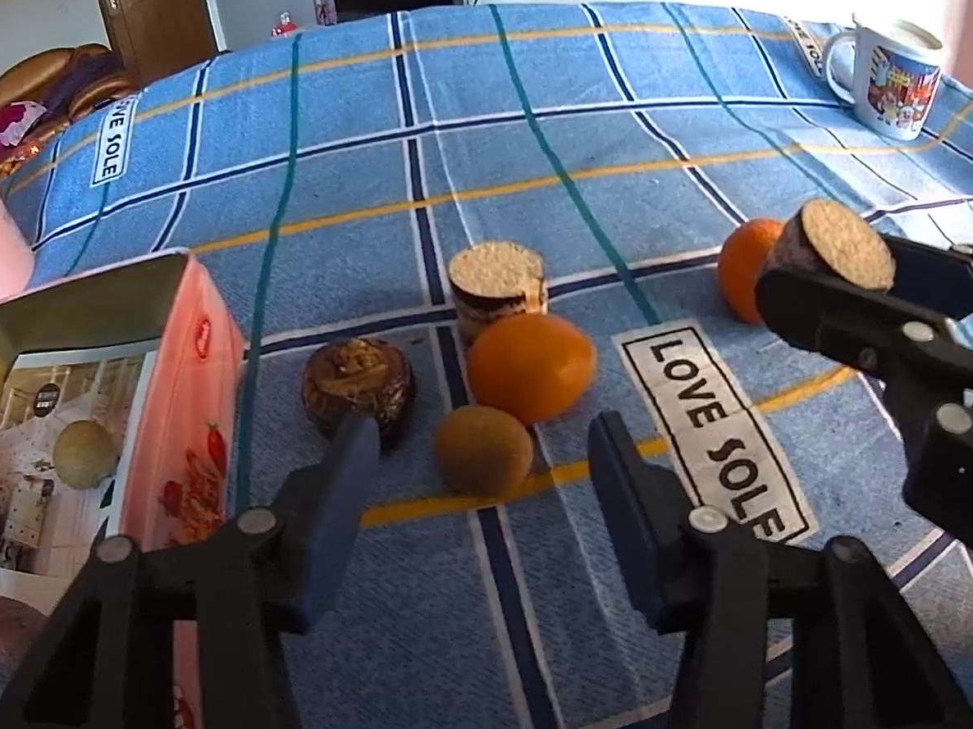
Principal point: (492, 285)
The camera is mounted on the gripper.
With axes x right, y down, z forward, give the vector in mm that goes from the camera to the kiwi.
(1, 40, 128)
